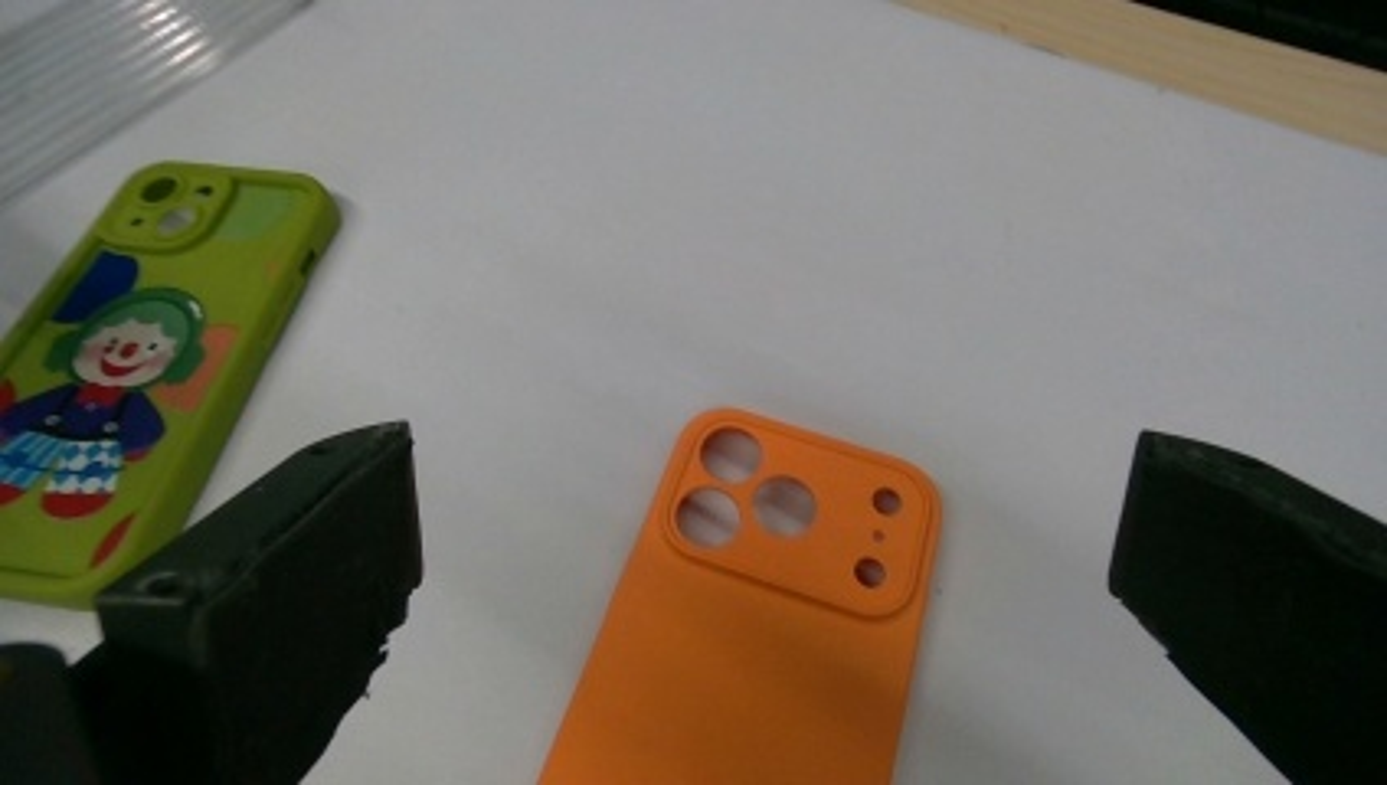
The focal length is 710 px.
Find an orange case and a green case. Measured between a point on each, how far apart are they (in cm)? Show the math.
Orange case: at (754, 639), depth: about 17.3 cm
Green case: at (132, 358), depth: about 21.6 cm
Offset in the image plane: about 19.9 cm
Depth offset = 21.6 - 17.3 = 4.3 cm
Total distance = sqrt(offset in the image plane^2 + depth offset^2) = sqrt(19.9^2 + 4.3^2) = 20.4 cm
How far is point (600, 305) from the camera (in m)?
0.236
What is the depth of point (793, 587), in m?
0.176
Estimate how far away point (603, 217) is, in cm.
25.7
